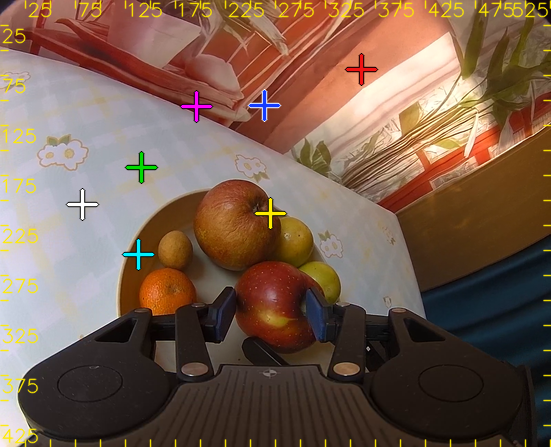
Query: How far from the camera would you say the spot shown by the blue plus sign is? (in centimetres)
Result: roughly 38.1 centimetres
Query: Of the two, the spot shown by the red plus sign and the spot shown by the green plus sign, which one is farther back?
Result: the spot shown by the red plus sign
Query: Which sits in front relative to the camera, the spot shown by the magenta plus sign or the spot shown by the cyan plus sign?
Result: the spot shown by the cyan plus sign
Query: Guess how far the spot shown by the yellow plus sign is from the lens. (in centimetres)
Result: roughly 18.5 centimetres
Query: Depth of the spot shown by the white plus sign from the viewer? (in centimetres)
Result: roughly 15.1 centimetres
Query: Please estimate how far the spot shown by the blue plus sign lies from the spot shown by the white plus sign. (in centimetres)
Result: roughly 32.2 centimetres
